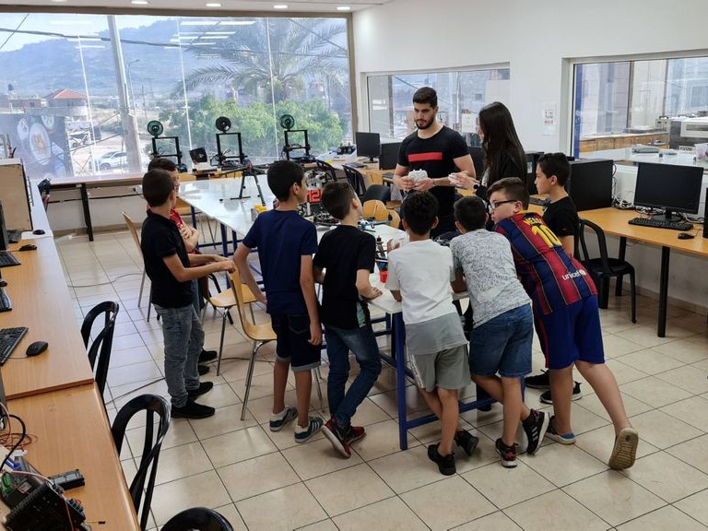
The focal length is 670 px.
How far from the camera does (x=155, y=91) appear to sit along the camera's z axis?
9.19 m

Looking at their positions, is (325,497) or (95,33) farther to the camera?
(95,33)

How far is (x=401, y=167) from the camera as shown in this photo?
436 centimetres

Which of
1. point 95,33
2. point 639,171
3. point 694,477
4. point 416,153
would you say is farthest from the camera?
point 95,33

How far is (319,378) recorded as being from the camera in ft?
13.1

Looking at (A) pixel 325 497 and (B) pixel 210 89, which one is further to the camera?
(B) pixel 210 89

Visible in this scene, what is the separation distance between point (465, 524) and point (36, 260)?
10.7 feet

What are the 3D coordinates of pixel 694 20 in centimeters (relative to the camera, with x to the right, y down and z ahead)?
(242, -174, 465)

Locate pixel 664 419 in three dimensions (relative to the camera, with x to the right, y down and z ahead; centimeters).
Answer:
(160, 80, 338)

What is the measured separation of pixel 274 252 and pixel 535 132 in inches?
161

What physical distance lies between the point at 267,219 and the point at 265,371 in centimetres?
144

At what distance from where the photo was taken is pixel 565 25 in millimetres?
5847

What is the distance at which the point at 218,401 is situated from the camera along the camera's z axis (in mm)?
3922

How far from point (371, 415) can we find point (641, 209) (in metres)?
2.95

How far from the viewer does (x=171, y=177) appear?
11.4 ft

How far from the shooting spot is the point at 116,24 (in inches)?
350

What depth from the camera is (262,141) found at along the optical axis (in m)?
9.73

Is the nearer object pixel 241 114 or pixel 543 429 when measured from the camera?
pixel 543 429

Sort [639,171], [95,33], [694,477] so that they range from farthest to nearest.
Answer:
[95,33] → [639,171] → [694,477]

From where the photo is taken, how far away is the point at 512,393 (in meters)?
2.99

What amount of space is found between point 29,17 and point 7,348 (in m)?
7.05

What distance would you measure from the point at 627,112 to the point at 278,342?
12.8 feet

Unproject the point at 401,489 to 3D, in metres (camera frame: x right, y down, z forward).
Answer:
(0.21, 0.98, 2.94)
